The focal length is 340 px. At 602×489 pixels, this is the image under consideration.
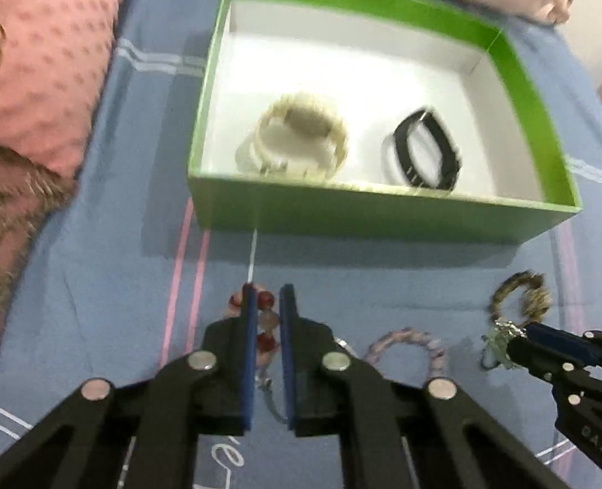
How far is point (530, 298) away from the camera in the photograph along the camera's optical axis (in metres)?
0.245

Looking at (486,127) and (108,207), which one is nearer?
(108,207)

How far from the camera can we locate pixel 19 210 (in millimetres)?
165

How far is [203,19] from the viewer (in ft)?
0.901

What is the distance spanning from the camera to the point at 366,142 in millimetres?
261

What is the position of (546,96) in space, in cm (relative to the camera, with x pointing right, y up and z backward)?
(35.5, 19.3, -36.1)

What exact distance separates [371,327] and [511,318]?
0.429 feet

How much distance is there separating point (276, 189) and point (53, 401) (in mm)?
192

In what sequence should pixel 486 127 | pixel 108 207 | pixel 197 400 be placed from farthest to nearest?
pixel 486 127 → pixel 108 207 → pixel 197 400

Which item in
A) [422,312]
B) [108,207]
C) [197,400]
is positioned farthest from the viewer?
[422,312]

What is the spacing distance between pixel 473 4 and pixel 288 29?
14.63 inches

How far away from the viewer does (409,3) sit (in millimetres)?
243

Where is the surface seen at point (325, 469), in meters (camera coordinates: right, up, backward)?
(0.019, -0.143, -0.185)

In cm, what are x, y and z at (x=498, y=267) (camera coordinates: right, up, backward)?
(16.5, -2.3, -25.4)

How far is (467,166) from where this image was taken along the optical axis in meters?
0.277

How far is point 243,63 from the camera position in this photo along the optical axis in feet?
0.859

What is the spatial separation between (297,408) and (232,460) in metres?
0.145

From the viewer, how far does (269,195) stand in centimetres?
16.9

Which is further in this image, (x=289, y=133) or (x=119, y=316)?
(x=289, y=133)

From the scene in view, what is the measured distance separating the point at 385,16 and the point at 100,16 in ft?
0.830

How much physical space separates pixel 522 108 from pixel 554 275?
0.525 feet

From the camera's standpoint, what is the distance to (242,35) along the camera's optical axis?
0.273m

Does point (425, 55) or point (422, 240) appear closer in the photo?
point (422, 240)
